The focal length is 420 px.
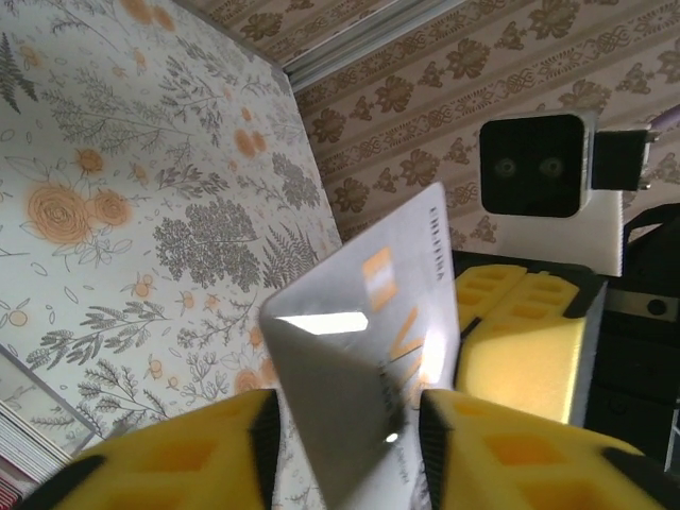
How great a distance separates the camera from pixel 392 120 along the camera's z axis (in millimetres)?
743

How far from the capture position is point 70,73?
1.069ft

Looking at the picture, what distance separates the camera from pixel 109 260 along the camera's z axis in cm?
30.7

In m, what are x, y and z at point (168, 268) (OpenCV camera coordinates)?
(-0.151, 0.011, 0.355)

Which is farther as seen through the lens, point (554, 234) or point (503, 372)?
point (554, 234)

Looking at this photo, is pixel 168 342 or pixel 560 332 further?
pixel 168 342

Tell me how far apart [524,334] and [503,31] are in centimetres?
69.8

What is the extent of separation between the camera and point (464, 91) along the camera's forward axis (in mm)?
688

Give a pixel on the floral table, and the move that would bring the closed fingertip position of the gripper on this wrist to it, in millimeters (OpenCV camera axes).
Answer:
(129, 159), offset (-186, -116, 258)

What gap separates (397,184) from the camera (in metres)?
0.747

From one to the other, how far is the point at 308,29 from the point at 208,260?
48.7cm

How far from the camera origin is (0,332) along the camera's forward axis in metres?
0.231

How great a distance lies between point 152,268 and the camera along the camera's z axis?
34.0cm

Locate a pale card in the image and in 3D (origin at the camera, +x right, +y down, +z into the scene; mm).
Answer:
[372, 352], at (6, 21, 89)

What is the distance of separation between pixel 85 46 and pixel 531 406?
42.0 centimetres

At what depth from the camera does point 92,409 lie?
0.262 metres

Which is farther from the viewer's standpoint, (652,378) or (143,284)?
(143,284)

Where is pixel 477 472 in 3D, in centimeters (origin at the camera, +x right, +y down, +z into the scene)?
(1.9, 3.0, 5.8)

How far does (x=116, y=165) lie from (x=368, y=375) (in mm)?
331
